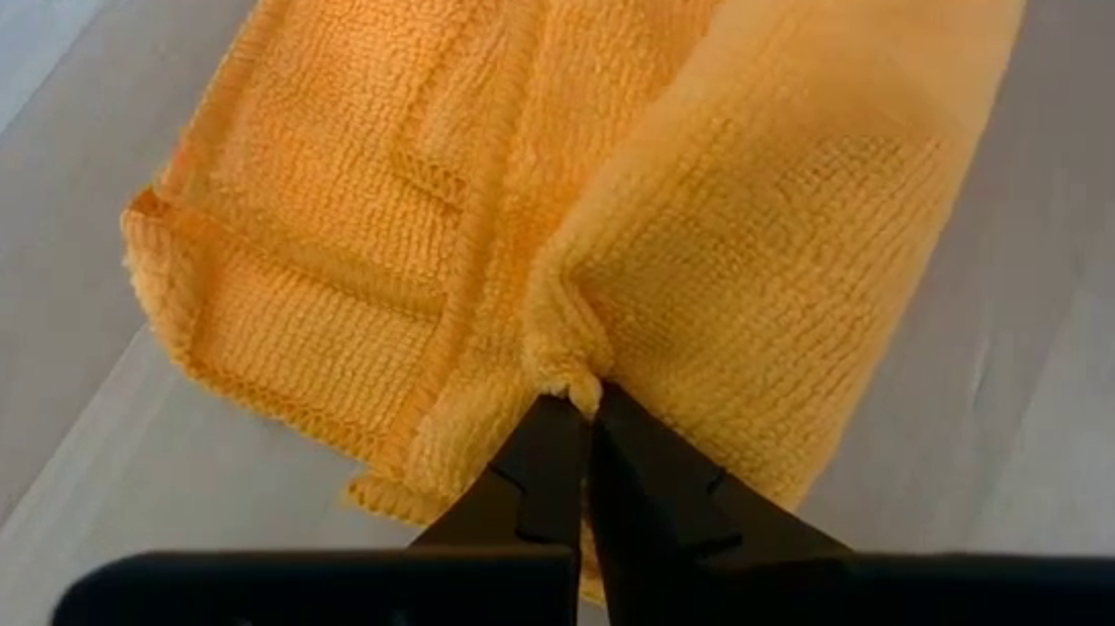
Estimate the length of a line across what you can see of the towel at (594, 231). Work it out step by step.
Real span ≈ 14.3 cm
Edges: (123, 231), (940, 231)
Span in the image = 940 - 123 = 817 px
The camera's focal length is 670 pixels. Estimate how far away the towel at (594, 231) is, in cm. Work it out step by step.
Distance = focal length · real span / span in the image = 670 · 14.3 / 817 = 11.7 cm
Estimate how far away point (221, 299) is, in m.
0.13
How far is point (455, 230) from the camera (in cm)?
12.6
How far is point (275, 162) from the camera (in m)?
0.13
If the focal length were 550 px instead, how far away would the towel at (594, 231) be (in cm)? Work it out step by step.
Distance = focal length · real span / span in the image = 550 · 14.3 / 817 = 9.6 cm
